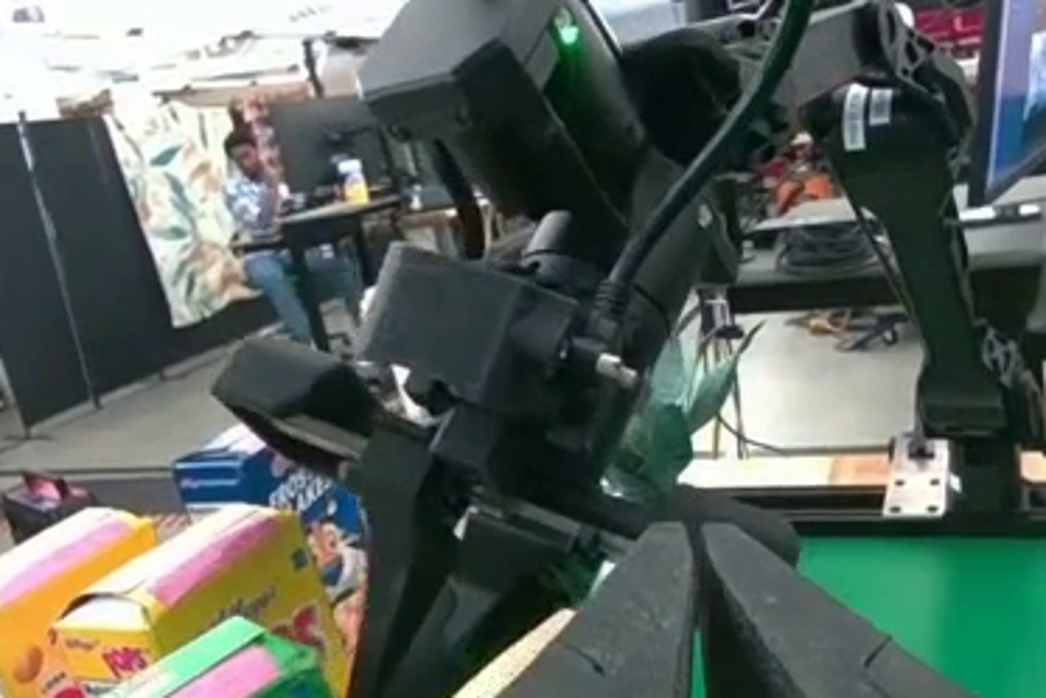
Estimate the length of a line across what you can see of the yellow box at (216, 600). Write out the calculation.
Actual size ~ 8.4 cm
Edge pixels: (83, 596), (333, 605)
Size in pixels = sqrt((333 - 83)**2 + (605 - 596)**2) = 250 px
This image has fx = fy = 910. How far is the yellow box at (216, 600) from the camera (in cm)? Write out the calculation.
Distance = focal length * actual size / size in pixels = 910 * 8.4 / 250 = 30.6 cm
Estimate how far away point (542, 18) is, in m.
0.246
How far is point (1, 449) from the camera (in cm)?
487.0
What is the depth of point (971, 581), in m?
0.691
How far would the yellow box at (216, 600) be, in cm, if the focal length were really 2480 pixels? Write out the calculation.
Distance = focal length * actual size / size in pixels = 2480 * 8.4 / 250 = 83.3 cm
